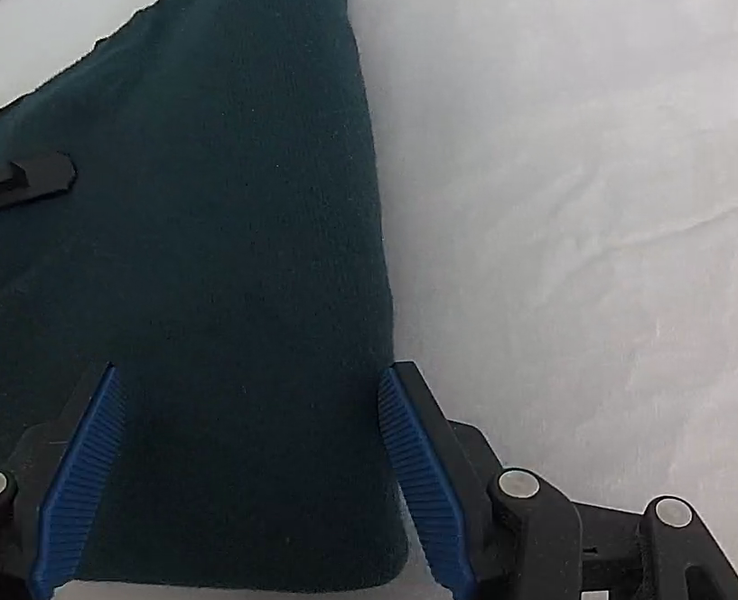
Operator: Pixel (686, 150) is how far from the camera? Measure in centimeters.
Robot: Around 15.4 cm.
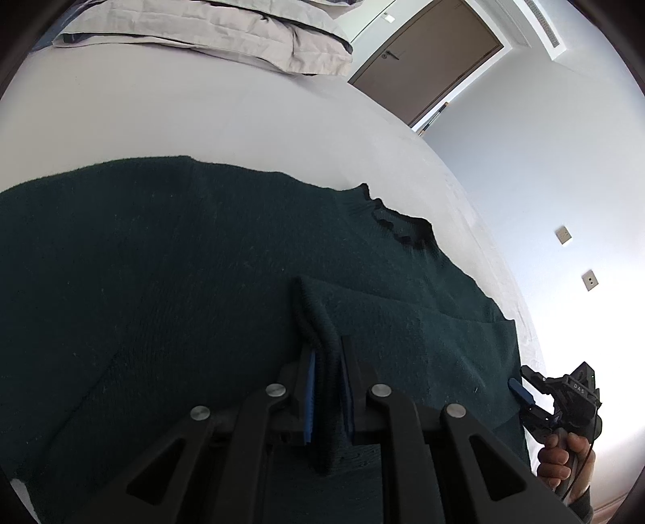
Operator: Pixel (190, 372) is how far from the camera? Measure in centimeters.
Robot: Around 9.0 cm.
